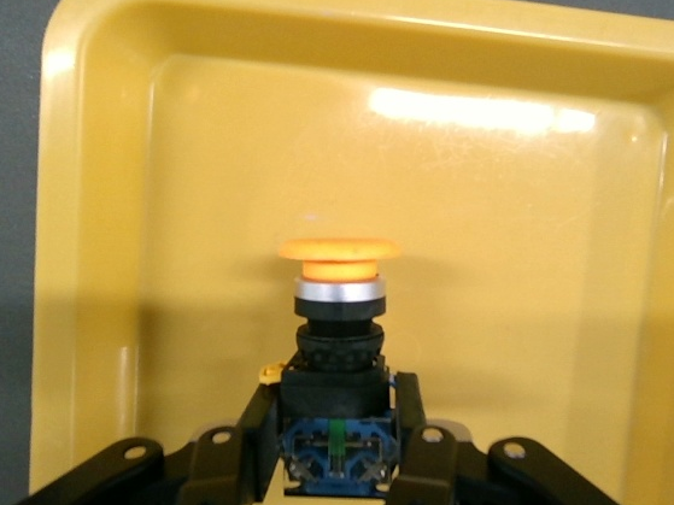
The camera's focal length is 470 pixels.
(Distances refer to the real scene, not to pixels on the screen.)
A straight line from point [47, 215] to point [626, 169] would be twenty-three centimetres long.
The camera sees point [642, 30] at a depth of sixteen centimetres.
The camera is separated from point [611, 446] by twenty-one centimetres.
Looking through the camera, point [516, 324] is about twenty centimetres away.
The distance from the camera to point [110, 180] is seventeen centimetres.
